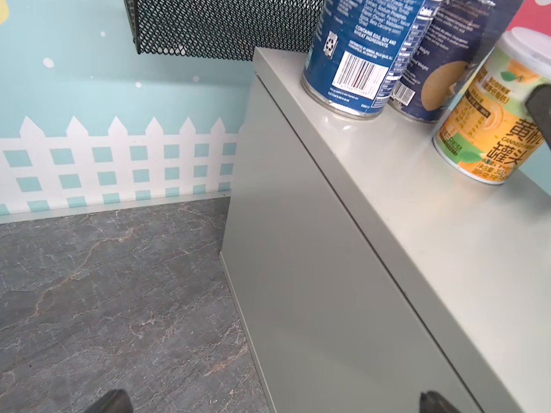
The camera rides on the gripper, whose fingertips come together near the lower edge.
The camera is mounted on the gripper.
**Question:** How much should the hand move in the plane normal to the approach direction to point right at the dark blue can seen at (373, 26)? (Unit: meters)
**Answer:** In gripper coordinates, pointing the fingers straight at the dark blue can seen at (373, 26) calls for a shift of 0.076 m to the right and 0.122 m up.

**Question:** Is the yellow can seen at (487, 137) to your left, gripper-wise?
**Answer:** nope

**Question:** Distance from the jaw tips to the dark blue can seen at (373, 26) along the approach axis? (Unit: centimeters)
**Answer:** The forward distance from the fingertips along the gripper's axis to the dark blue can seen at (373, 26) is 19.3 cm.

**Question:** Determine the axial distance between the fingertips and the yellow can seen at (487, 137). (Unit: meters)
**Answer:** The remaining forward travel before the fingers are even with the yellow can seen at (487, 137) is 0.180 m.

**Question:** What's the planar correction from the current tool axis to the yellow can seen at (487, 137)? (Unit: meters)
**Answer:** The in-plane displacement from the gripper axis to the yellow can seen at (487, 137) amounts to 0.174 m to the right and 0.051 m up.

